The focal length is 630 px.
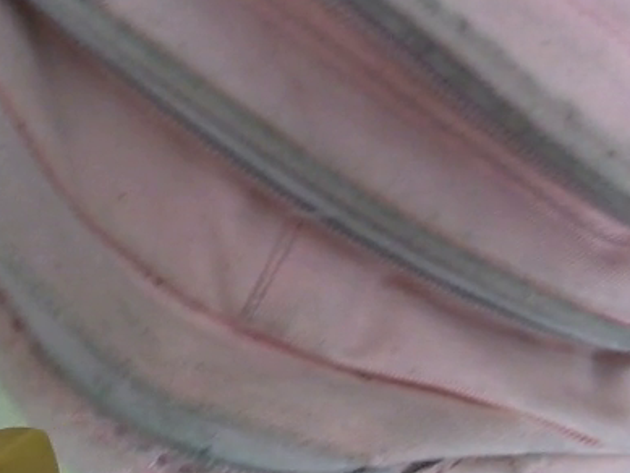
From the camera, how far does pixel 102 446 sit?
0.123 m

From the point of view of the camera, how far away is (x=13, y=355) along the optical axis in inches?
4.73

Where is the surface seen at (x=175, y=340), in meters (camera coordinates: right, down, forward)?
(-0.026, 0.020, 0.123)

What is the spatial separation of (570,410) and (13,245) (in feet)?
0.391

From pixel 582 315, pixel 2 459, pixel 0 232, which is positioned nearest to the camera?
pixel 2 459

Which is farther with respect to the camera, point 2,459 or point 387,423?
point 387,423

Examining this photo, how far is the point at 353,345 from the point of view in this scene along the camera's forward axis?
0.431ft

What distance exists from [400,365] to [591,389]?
0.156 feet

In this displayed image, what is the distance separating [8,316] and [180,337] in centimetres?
3.1

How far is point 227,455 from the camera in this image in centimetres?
12.4

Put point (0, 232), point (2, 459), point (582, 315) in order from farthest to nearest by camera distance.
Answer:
point (582, 315) → point (0, 232) → point (2, 459)

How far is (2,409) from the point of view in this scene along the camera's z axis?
0.154 m

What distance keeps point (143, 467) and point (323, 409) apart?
0.036 m

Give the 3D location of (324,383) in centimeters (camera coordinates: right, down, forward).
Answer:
(0.2, 3.0, 12.9)

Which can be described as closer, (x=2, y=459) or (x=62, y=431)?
(x=2, y=459)

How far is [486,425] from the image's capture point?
13.2cm

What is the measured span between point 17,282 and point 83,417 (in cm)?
2.8

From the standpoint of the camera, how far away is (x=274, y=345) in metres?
0.129

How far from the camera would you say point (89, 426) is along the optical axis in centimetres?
12.2

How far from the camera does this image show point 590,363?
0.473ft

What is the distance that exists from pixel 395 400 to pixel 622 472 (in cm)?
6.4

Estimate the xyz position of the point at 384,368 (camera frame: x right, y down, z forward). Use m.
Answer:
(0.015, 0.028, 0.132)
